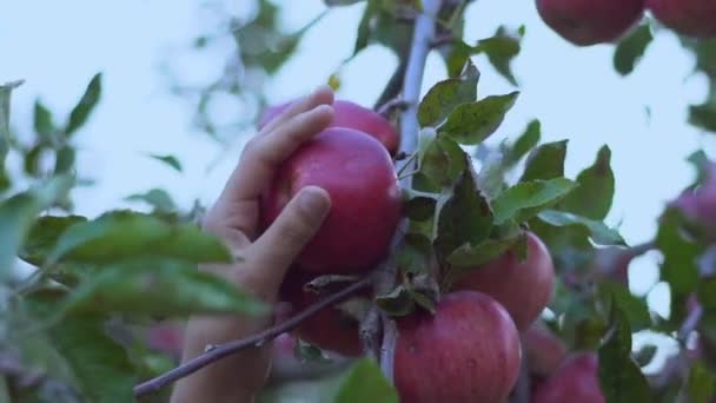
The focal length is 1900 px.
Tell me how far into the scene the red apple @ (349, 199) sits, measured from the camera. 99.6 centimetres.
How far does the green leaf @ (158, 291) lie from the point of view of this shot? 67.7 centimetres.
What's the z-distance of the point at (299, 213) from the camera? 96.8 centimetres.
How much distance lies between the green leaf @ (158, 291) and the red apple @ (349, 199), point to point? 32.7 centimetres.
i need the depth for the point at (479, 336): 98.8 centimetres.
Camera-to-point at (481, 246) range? 98.8 centimetres.
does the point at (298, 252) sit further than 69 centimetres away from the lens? Yes.
